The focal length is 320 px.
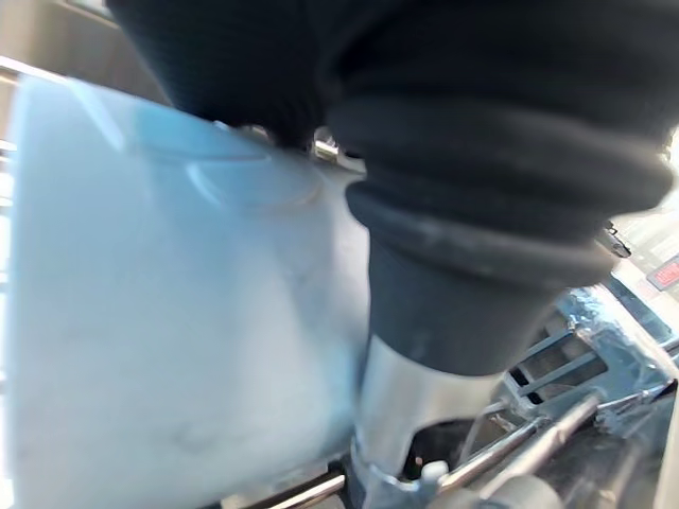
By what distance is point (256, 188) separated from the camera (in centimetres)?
8.4

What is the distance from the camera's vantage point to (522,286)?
0.058 m

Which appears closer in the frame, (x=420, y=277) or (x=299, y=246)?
(x=420, y=277)

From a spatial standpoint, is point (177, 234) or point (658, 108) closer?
point (658, 108)

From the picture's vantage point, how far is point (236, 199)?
0.082 m

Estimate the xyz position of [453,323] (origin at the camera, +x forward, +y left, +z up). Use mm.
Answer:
(65, -21, -12)

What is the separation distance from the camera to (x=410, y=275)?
0.064m

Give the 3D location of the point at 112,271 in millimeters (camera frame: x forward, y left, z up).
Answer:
(70, 51, -2)

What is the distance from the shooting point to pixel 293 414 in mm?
80

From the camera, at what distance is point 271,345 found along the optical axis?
7.9 centimetres

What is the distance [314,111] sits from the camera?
79 millimetres

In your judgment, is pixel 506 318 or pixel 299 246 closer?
pixel 506 318

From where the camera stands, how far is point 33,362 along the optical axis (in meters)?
0.062

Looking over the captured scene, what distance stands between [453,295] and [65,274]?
0.261 ft

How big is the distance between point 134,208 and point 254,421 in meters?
0.057

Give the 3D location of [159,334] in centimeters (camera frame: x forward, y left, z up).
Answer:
(7.1, 4.2, -1.5)

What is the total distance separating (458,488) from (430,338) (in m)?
0.060

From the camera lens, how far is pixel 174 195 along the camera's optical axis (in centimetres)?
7.7

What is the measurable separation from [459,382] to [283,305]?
0.147 ft

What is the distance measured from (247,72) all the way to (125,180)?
38 mm
